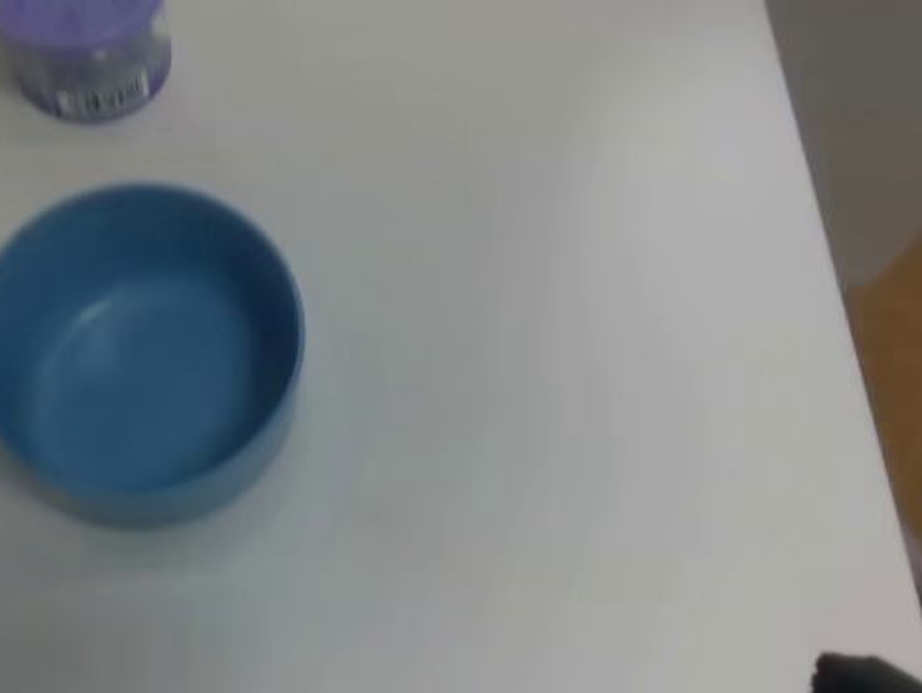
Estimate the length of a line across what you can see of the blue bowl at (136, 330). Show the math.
Physical size ≈ 11.9 cm
Opposite edges: (22, 229), (263, 470)
Size in the image = √((263 − 22)² + (470 − 229)²) = 341 px
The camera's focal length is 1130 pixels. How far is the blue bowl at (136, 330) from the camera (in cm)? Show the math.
Depth = focal length × physical size / size in the image = 1130 × 11.9 / 341 = 39.4 cm
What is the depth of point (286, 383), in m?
0.42
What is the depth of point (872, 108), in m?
0.98
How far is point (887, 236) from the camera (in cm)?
119.9
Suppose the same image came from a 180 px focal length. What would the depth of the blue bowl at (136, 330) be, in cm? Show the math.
Depth = focal length × physical size / size in the image = 180 × 11.9 / 341 = 6.3 cm
